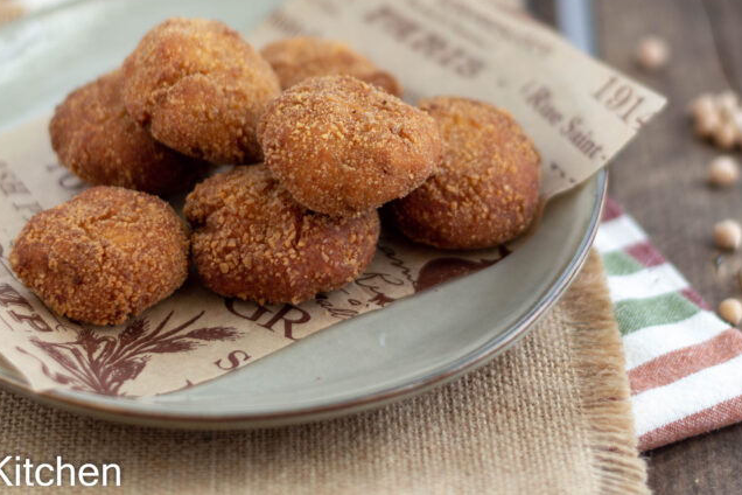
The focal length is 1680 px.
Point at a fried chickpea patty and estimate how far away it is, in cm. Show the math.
Location: (273, 239)
Opposite edges: (187, 216), (371, 260)
Size in pixels = √((371 − 187)² + (260 − 216)²) = 189 px
Actual size ≈ 5.0 cm
Distance = focal length × actual size / size in pixels = 1680 × 5.0 / 189 = 44.4 cm
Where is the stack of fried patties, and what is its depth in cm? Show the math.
Location: (263, 178)
Opposite edges: (20, 234), (533, 150)
Size in pixels = √((533 − 20)² + (234 − 150)²) = 520 px
Actual size ≈ 14.0 cm
Distance = focal length × actual size / size in pixels = 1680 × 14.0 / 520 = 45.2 cm
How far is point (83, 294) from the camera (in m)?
0.430
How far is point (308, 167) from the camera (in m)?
0.435
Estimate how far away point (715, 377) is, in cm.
45.9
